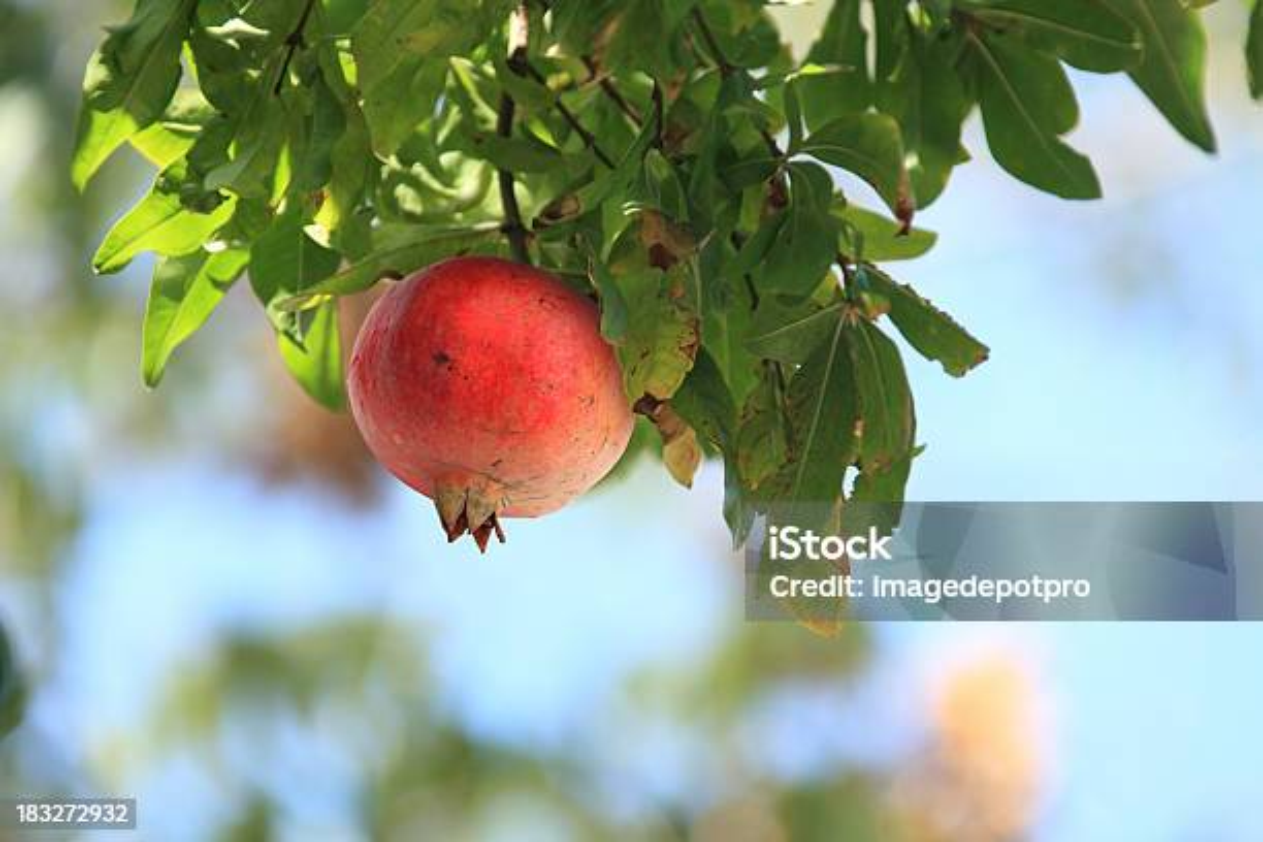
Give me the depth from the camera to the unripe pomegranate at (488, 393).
82.9 cm
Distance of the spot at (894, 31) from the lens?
93.9 cm
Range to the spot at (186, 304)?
94.7 cm
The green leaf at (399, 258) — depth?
89.4 cm
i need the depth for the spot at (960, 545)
98.9 cm
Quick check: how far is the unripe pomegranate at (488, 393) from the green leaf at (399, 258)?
8.3 cm
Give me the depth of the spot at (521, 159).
88.2 cm
